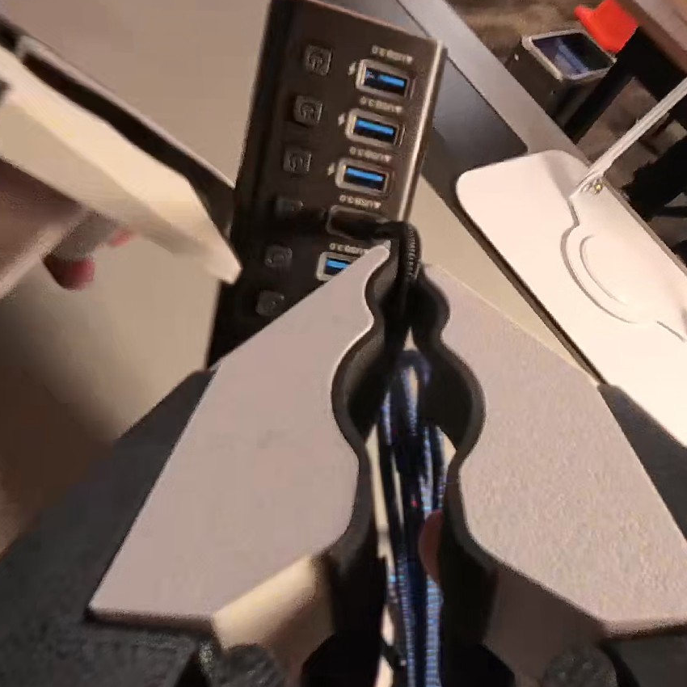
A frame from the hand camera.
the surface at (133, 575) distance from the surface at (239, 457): 1.8 cm.
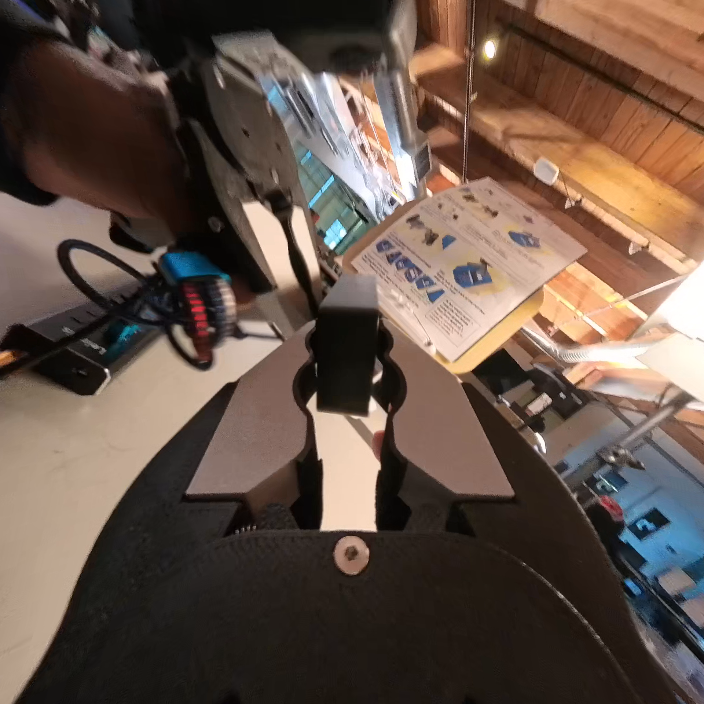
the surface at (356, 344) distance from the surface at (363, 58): 12.0 cm.
